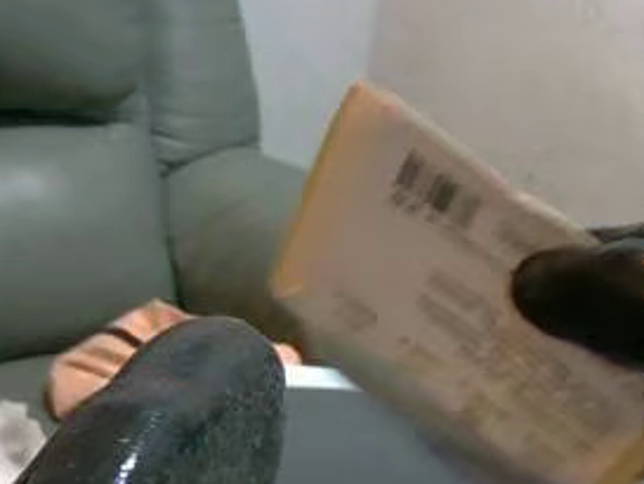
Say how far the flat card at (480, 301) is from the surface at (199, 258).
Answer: 84.1 centimeters or so.
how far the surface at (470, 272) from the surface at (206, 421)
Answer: roughly 15.3 centimeters
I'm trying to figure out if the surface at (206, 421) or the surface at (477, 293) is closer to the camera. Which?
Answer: The closer one is the surface at (206, 421).
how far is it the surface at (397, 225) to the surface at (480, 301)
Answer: approx 2.7 centimeters
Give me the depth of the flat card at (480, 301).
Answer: Somewhere near 22.7 centimeters.
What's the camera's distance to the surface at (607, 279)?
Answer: Somewhere near 19.7 centimeters.
